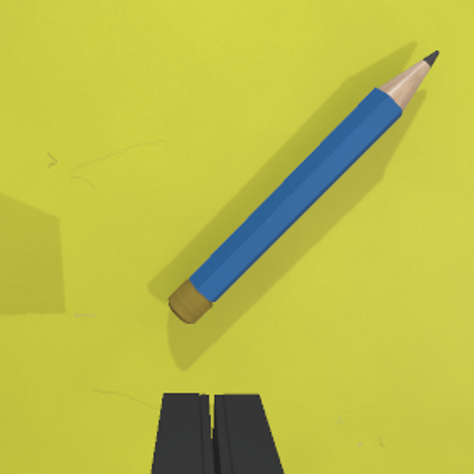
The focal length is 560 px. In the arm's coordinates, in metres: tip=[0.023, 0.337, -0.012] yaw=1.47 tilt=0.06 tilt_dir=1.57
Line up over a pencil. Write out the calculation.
Pencil: pixel (297, 193)
Where the gripper would land: (191, 332)
Gap right in the picture ≈ 0.024 m
Gap up in the picture ≈ 0.040 m
Picture right, in the arm's axes = (cos(yaw), sin(yaw)) = (cos(1.47), sin(1.47)) = (0.101, 0.995)
Picture up, in the arm's axes = (-sin(yaw), cos(yaw)) = (-0.995, 0.101)
Move = gap right × picture right + gap up × picture up = 0.024 × (0.101, 0.995) + 0.040 × (-0.995, 0.101) = (-0.037, 0.028) m
Goal = tip + move = (0.023, 0.337) + (-0.037, 0.028) = (-0.014, 0.365) m
Distance to move = √((-0.037)² + 0.028²) = 0.046 m
Lined up to begin with (within 0.02 m)? 0.046 ≥ 0.02, so no
